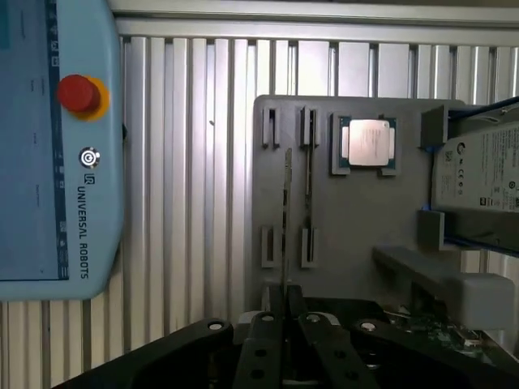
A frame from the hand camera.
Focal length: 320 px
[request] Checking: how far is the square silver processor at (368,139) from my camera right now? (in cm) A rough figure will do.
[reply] 29 centimetres
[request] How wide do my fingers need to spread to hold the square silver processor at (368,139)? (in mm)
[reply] 49 millimetres
